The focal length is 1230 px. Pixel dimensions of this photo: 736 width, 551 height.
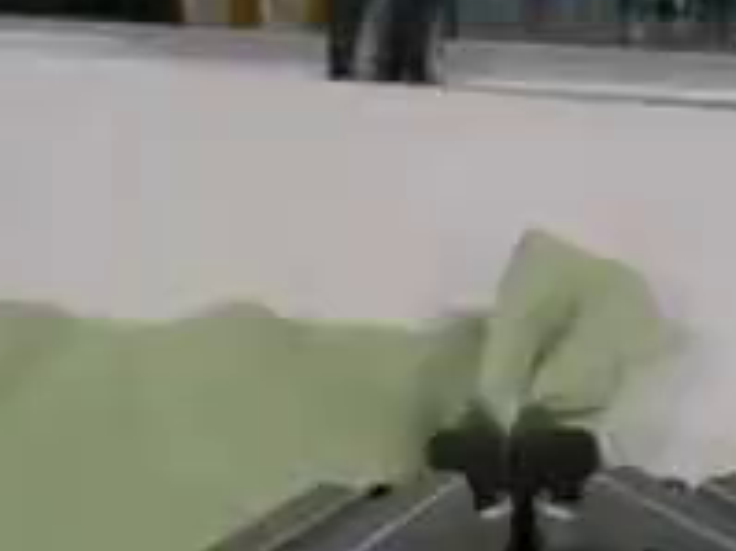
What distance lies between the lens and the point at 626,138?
0.964 feet

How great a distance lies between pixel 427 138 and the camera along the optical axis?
0.974 ft

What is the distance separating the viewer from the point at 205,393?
0.239 m

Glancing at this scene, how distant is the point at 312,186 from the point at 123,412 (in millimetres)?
74

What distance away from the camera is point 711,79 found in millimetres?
1034

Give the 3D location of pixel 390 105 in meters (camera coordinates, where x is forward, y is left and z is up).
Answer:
(0.308, -0.006, 0.043)

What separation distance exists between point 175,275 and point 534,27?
2.803ft

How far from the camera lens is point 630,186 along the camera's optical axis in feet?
0.920

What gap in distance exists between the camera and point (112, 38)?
1.129 metres

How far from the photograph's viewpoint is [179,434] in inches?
9.17

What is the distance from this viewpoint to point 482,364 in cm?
23.6

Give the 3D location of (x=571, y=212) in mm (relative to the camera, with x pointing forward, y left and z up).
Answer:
(274, -46, 14)

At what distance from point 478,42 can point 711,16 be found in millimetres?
206

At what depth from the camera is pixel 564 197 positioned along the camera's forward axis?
0.915ft

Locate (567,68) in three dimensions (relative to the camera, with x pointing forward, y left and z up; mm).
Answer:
(1044, -175, 180)
